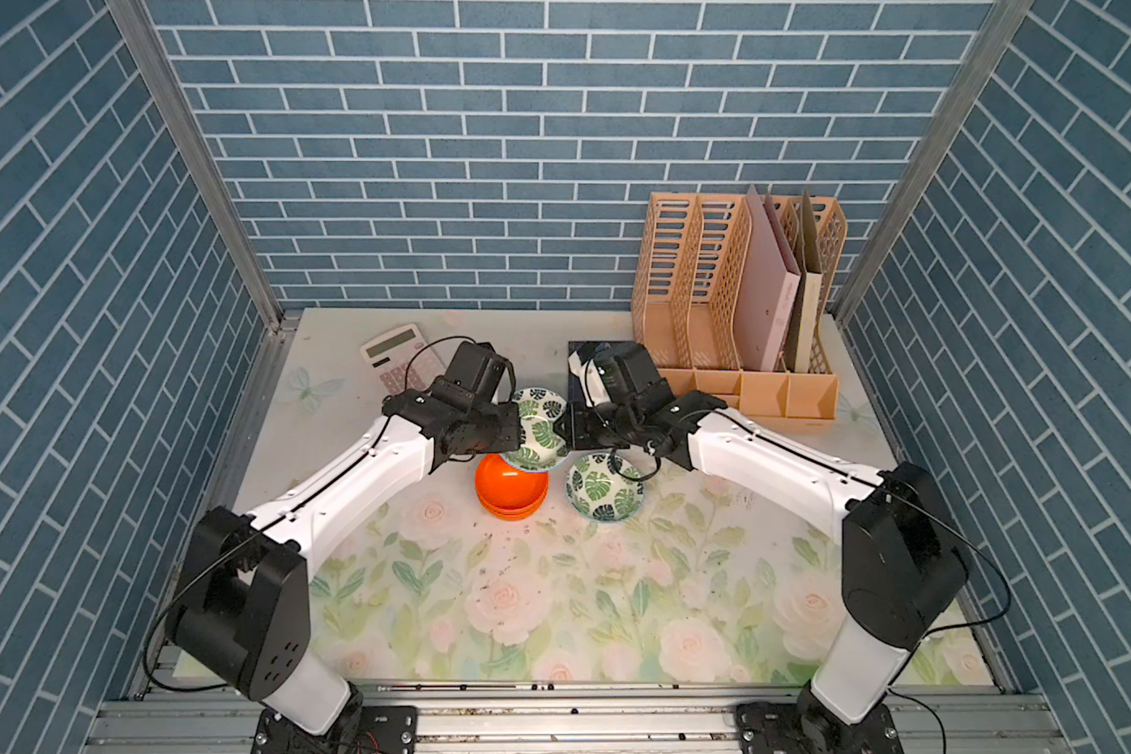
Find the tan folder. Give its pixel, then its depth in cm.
(808, 322), 94.8 cm
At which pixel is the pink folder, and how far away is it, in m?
(770, 276), 0.899 m
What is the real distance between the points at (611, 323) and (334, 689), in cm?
82.8
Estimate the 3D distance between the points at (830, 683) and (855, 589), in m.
0.199
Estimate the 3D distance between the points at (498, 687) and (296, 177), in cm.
87.2
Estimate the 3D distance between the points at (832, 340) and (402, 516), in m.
0.915
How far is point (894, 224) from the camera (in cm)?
107.2
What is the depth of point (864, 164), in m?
1.017
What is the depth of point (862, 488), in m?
0.502
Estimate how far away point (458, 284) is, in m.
1.217
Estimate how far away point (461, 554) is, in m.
0.914
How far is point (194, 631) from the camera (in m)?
0.455
